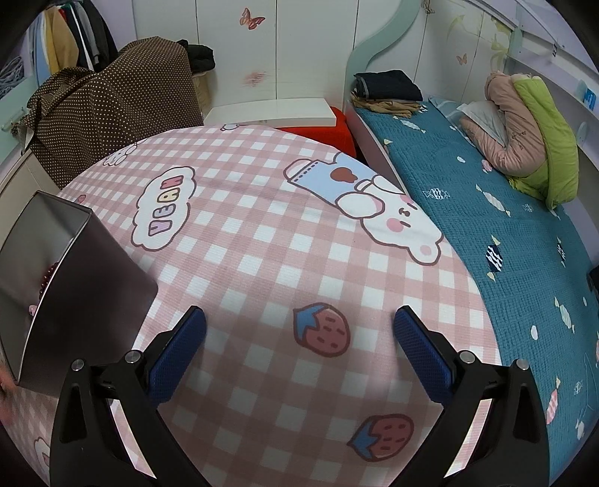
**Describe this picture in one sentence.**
A black gripper with two blue-padded fingers is over a table covered in a pink and white checked cloth with cartoon prints, with a dark metallic container on the left and a bed with folded bedding on the right.

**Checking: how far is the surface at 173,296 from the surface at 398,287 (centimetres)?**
13.2 cm

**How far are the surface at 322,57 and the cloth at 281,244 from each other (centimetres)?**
124.8 cm

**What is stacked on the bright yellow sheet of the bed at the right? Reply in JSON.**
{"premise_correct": false, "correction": "The sheet on the bed is teal blue with small printed shapes, not bright yellow.", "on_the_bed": "folded pink and green bedding, and a pile of folded dark and brown cloth"}

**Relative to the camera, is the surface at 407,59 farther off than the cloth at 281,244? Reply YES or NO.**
YES

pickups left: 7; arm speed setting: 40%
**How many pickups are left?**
There are 7 pickups left.

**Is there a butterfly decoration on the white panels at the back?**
Yes, there is an orange butterfly on the white panels.

